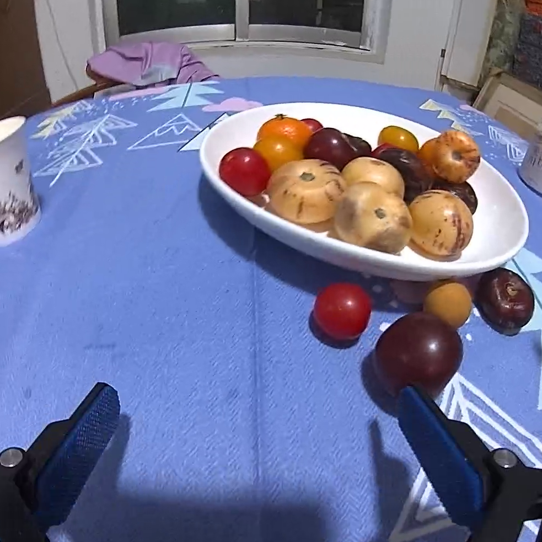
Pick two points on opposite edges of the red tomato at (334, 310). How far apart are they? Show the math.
Real size ~ 2.7 cm
Opposite edges: (313, 305), (369, 320)
Size in pixels = sqrt((369 - 313)**2 + (320 - 305)**2) = 58 px
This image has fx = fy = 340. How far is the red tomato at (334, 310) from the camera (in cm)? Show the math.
Depth = focal length * real size / size in pixels = 340 * 2.7 / 58 = 15.8 cm
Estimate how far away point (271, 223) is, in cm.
16.3
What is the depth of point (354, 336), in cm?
14.9
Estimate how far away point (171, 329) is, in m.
0.163
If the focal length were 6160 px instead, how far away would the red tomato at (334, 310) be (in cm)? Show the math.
Depth = focal length * real size / size in pixels = 6160 * 2.7 / 58 = 286.8 cm
